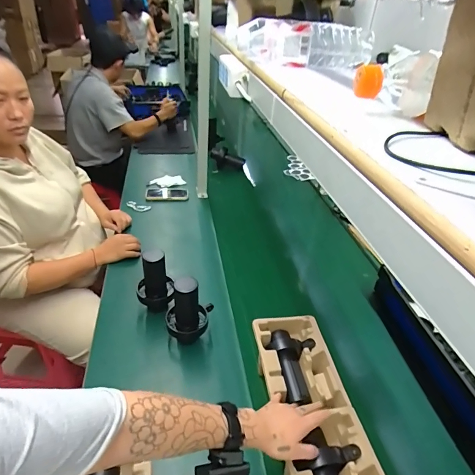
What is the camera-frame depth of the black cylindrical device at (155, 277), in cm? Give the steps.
Edges: (155, 249), (155, 312)
Actual span across the view ≈ 16.4 cm
Span in pixels = 312 − 249 = 63 px
Focal length ≈ 350 px
Depth = focal length × actual span / span in pixels = 350 × 16.4 / 63 = 91.1 cm
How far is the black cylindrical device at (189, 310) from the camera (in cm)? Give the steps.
Edges: (195, 279), (179, 342)
Actual span across the view ≈ 15.8 cm
Span in pixels = √((195 − 179)² + (342 − 279)²) = 65 px
Depth = focal length × actual span / span in pixels = 350 × 15.8 / 65 = 85.1 cm
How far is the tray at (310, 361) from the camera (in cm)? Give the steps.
Edges: (301, 315), (342, 413)
Actual span across the view ≈ 22.2 cm
Span in pixels = √((342 − 301)² + (413 − 315)²) = 106 px
Depth = focal length × actual span / span in pixels = 350 × 22.2 / 106 = 73.3 cm
